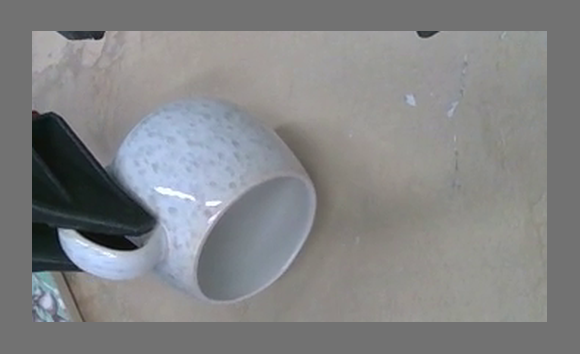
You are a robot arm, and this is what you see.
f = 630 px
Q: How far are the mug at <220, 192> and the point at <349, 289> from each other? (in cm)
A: 11.6 cm.
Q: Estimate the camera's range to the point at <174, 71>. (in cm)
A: 41.6 cm.
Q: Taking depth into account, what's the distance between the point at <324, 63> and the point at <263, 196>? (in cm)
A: 8.3 cm.
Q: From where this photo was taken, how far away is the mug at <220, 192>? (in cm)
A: 27.5 cm.
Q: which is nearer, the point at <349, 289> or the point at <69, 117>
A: The point at <349, 289>.
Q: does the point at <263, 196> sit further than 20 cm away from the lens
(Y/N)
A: Y.
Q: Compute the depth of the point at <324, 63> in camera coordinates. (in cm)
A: 35.3 cm.
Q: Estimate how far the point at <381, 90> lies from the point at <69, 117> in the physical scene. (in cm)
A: 26.4 cm.
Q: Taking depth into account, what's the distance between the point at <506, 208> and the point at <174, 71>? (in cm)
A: 22.4 cm.
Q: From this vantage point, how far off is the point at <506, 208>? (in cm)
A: 30.9 cm.
